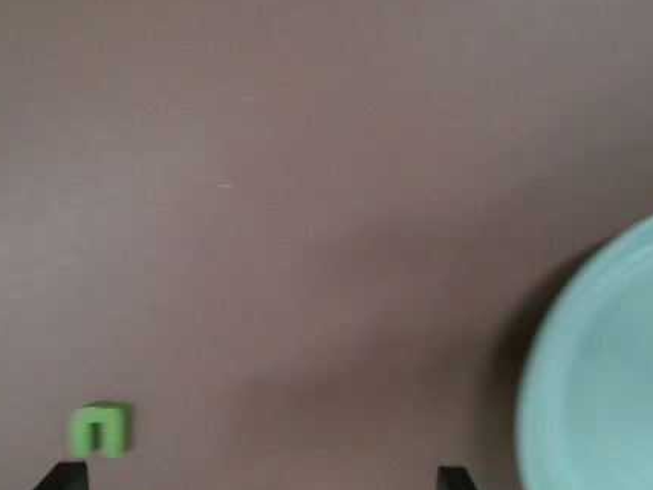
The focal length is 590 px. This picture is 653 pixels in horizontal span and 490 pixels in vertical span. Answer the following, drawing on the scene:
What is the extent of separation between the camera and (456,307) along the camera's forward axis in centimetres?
27.0

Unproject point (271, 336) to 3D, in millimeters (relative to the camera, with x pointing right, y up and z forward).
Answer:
(-25, -42, 269)

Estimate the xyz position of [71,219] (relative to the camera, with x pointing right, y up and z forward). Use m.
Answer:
(-0.116, 0.011, 0.265)

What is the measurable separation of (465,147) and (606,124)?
0.209 feet

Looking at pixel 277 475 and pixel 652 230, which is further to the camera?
pixel 277 475

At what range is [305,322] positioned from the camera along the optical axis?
10.61 inches

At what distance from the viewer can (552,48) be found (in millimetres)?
267

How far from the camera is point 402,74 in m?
0.266

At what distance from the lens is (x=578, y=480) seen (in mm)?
266

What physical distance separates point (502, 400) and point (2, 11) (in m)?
0.286

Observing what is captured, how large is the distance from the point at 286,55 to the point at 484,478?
213 mm

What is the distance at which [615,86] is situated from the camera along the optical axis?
0.880ft

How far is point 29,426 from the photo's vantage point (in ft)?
0.883

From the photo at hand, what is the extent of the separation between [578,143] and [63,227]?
23.6 centimetres

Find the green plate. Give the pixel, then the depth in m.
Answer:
(610, 400), 0.267 m

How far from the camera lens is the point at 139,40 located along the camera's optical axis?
26.3cm
